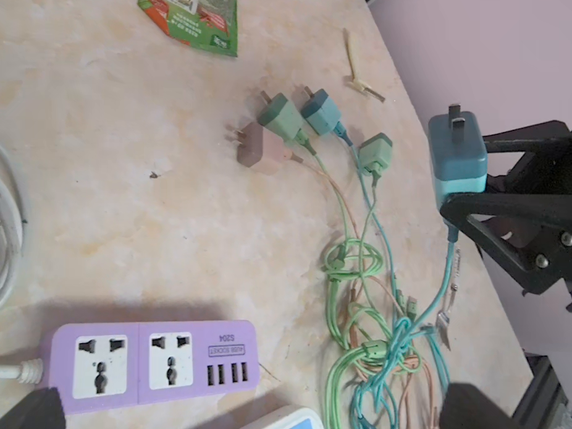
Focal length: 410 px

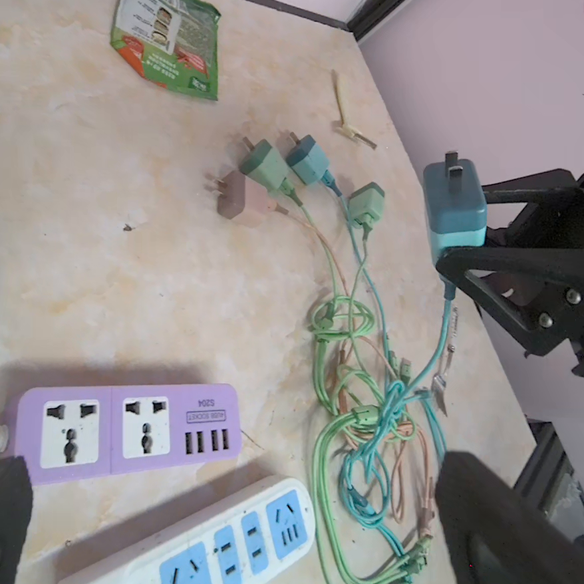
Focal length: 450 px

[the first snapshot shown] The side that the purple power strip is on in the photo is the left.
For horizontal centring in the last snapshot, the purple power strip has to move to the right.
